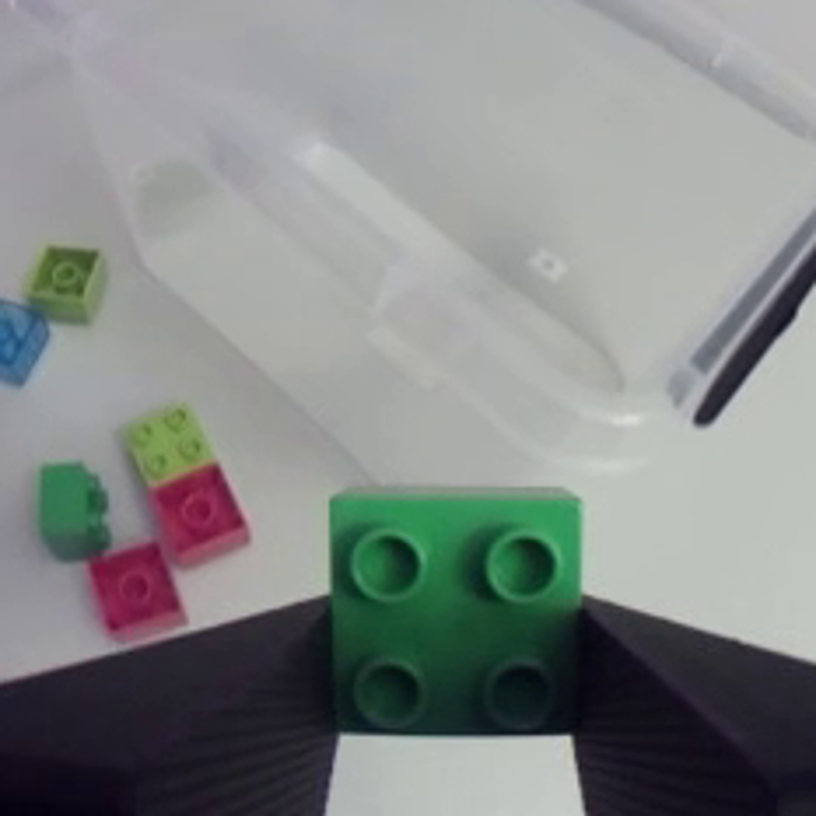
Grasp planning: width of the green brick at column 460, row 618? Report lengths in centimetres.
3.1
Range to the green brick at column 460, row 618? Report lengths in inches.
3.8
